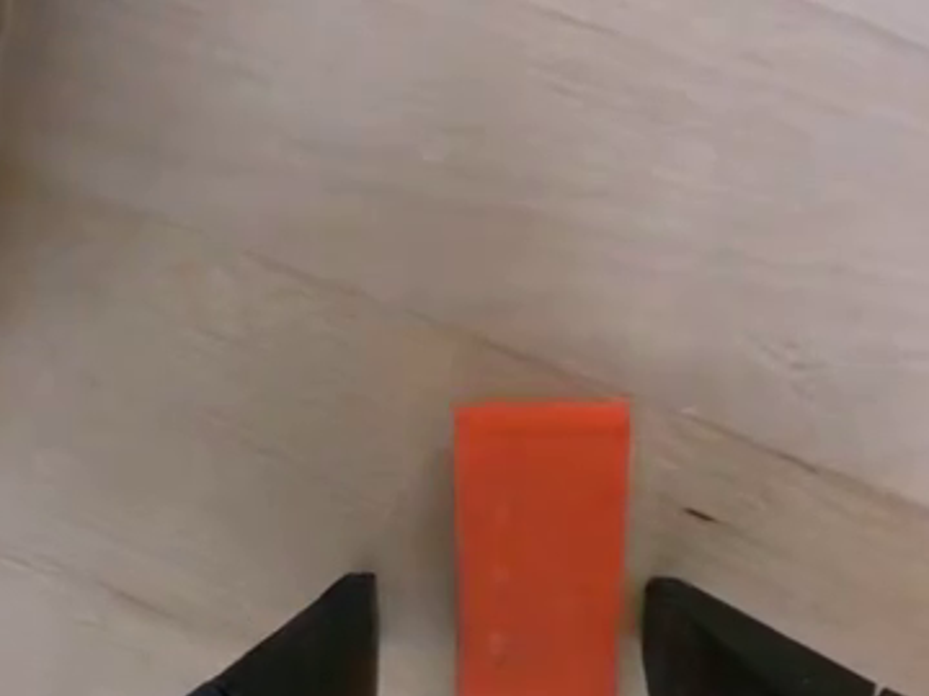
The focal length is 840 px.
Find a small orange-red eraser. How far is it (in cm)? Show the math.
Pixel: (543, 449)
Edges: (460, 581), (620, 581)
Apparent span = 620 - 460 = 160 px
Physical span ≈ 2.0 cm
Depth = focal length × physical span / apparent span = 840 × 2.0 / 160 = 10.5 cm
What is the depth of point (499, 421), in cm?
9.9
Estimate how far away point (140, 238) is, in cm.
9.8
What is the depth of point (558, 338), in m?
0.101
